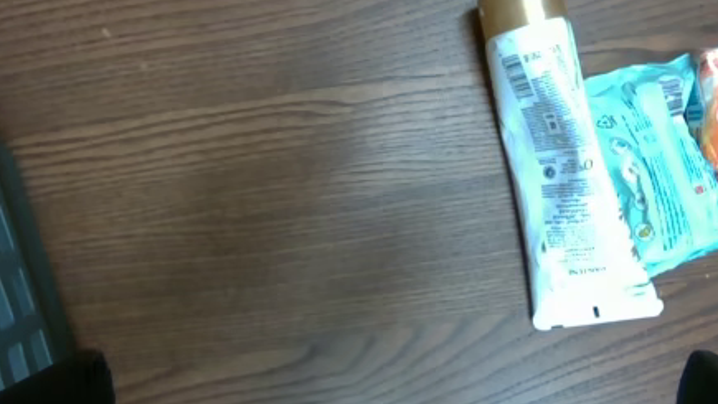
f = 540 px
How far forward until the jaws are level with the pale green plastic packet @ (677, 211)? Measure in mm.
209

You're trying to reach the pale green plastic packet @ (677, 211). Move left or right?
right

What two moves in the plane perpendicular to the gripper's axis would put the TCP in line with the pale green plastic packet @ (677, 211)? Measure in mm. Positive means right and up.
(174, -79)

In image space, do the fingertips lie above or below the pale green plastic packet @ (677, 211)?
below

